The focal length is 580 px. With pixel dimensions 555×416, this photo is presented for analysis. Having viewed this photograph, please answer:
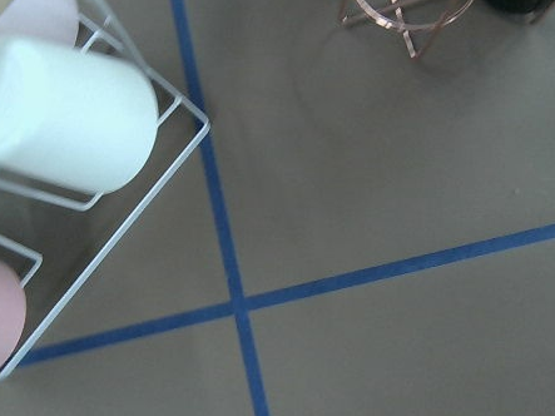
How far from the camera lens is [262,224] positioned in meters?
0.41

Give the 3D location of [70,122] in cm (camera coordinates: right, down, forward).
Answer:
(-9.8, -4.1, 27.4)

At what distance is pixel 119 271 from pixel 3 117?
6.77 inches

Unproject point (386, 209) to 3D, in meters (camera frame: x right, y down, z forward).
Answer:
(0.076, 0.001, 0.411)

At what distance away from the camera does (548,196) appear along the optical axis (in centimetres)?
41.1

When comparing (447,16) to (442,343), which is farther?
(447,16)

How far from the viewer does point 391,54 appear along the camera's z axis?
424 mm

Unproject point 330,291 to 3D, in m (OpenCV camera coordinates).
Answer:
(0.036, 0.058, 0.405)

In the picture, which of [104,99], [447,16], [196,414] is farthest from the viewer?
[447,16]

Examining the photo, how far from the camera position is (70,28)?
1.084 ft

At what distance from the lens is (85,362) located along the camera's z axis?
15.77 inches

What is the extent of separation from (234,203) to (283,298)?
0.247 feet

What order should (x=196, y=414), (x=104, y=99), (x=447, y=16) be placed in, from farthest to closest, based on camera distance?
(x=447, y=16) > (x=196, y=414) > (x=104, y=99)

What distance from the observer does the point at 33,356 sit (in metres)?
0.40

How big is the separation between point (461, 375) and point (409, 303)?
5.9 centimetres

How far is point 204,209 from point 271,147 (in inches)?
2.57

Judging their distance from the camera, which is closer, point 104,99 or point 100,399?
point 104,99

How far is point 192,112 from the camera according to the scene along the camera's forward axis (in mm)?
419

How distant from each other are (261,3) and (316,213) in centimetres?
16.1

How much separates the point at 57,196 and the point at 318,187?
0.608 feet

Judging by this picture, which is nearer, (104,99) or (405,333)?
(104,99)

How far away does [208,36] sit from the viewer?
0.43 m

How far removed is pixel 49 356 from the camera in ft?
1.32
